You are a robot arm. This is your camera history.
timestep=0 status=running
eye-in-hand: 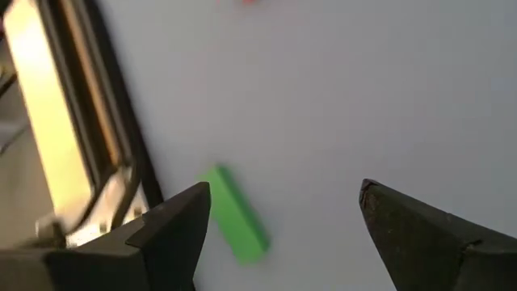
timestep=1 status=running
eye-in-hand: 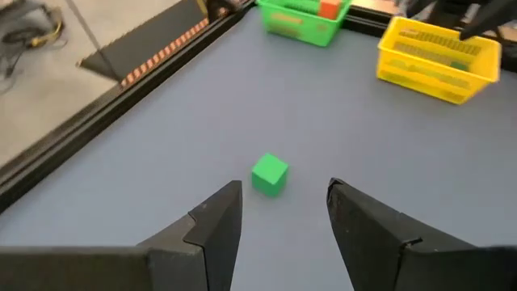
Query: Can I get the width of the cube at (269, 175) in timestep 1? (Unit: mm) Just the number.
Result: 40
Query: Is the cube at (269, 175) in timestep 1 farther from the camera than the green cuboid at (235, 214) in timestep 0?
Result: yes
